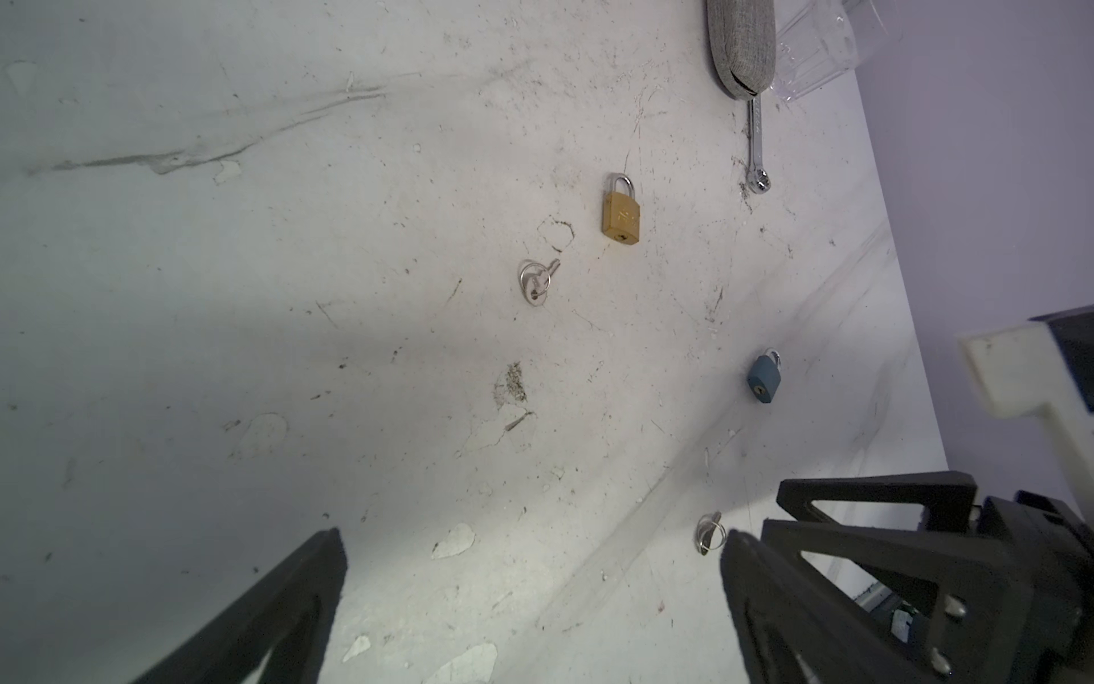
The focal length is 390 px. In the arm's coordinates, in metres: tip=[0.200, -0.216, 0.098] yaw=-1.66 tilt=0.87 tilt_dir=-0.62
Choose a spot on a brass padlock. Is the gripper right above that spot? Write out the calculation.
Brass padlock: at (621, 207)
Spot straight below the gripper: (433, 513)
Error right in the picture ≈ 0.102 m
Error up in the picture ≈ 0.158 m
Picture right, in the arm's axes = (cos(yaw), sin(yaw)) = (cos(-1.66), sin(-1.66)) = (-0.089, -0.996)
Picture up, in the arm's axes = (-sin(yaw), cos(yaw)) = (0.996, -0.089)
Move = error right * picture right + error up * picture up = 0.102 * (-0.089, -0.996) + 0.158 * (0.996, -0.089) = (0.148, -0.116) m
Target = tip + move = (0.200, -0.216) + (0.148, -0.116) = (0.348, -0.332) m
Distance to move = sqrt(0.148^2 + (-0.116)^2) = 0.188 m
Lined up (within 0.02 m)? 0.188 >= 0.02, so no
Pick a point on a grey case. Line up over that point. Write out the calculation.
Grey case: at (746, 36)
Spot straight below the gripper: (433, 513)
Error right in the picture ≈ 0.229 m
Error up in the picture ≈ 0.332 m
Picture right, in the arm's axes = (cos(yaw), sin(yaw)) = (cos(-1.66), sin(-1.66)) = (-0.089, -0.996)
Picture up, in the arm's axes = (-sin(yaw), cos(yaw)) = (0.996, -0.089)
Move = error right * picture right + error up * picture up = 0.229 * (-0.089, -0.996) + 0.332 * (0.996, -0.089) = (0.310, -0.258) m
Target = tip + move = (0.200, -0.216) + (0.310, -0.258) = (0.510, -0.474) m
Distance to move = sqrt(0.310^2 + (-0.258)^2) = 0.403 m
Lined up before the move (within 0.02 m)? 0.403 >= 0.02, so no
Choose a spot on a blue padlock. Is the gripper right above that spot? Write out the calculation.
Blue padlock: at (765, 378)
Spot straight below the gripper: (433, 513)
Error right in the picture ≈ 0.240 m
Error up in the picture ≈ 0.069 m
Picture right, in the arm's axes = (cos(yaw), sin(yaw)) = (cos(-1.66), sin(-1.66)) = (-0.089, -0.996)
Picture up, in the arm's axes = (-sin(yaw), cos(yaw)) = (0.996, -0.089)
Move = error right * picture right + error up * picture up = 0.240 * (-0.089, -0.996) + 0.069 * (0.996, -0.089) = (0.047, -0.245) m
Target = tip + move = (0.200, -0.216) + (0.047, -0.245) = (0.247, -0.461) m
Distance to move = sqrt(0.047^2 + (-0.245)^2) = 0.249 m
Lined up (within 0.02 m)? 0.249 >= 0.02, so no
